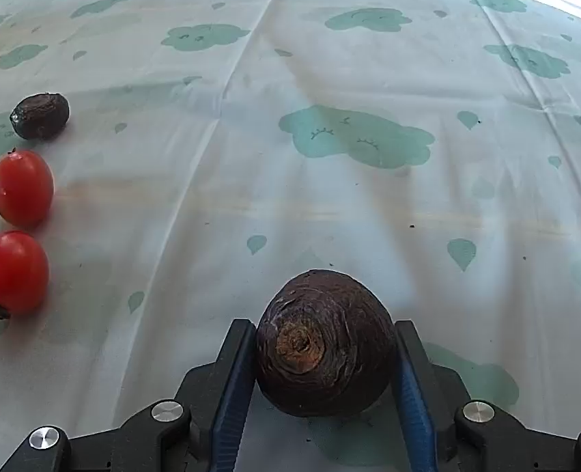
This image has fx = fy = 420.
[request] How far do you reckon the point at column 132, row 135 is from the point at column 24, row 231?
(a) 0.190 meters
(b) 0.118 meters
(c) 0.074 meters
(d) 0.046 meters
[reply] c
[request] Identify whichever of the point at column 24, row 231 and the point at column 132, row 135 lies farther from the camera.
(a) the point at column 132, row 135
(b) the point at column 24, row 231
[reply] a
[request] Depth reading at the point at column 521, row 4?
(a) 0.315 meters
(b) 0.162 meters
[reply] a
